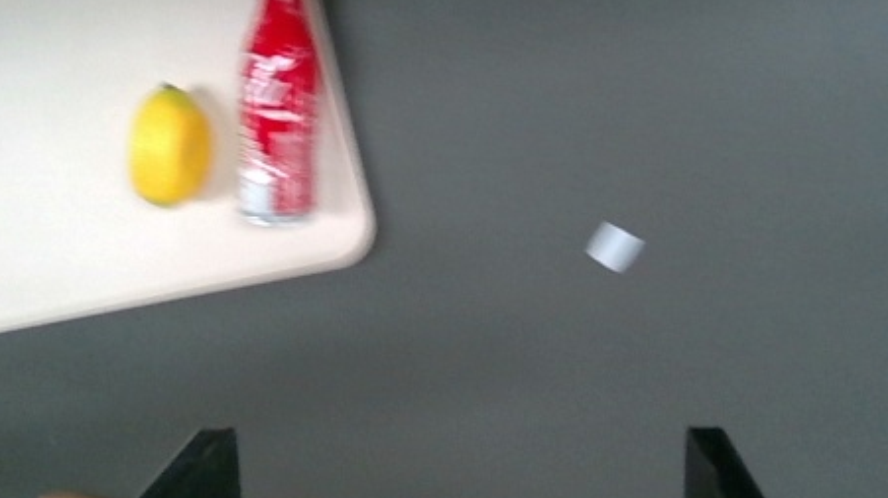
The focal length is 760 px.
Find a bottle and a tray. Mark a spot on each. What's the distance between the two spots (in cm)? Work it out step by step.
Bottle: pixel (280, 54), depth ≈ 50.5 cm
Tray: pixel (8, 73), depth ≈ 55.2 cm
Difference across the image ≈ 21.4 cm
Depth difference = 55.2 − 50.5 = 4.7 cm
Straight-line distance = √(difference across the image² + depth difference²) = √(21.4² + 4.7²) = 21.9 cm
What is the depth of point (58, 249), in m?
0.57
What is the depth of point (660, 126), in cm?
52.2
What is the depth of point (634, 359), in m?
0.55
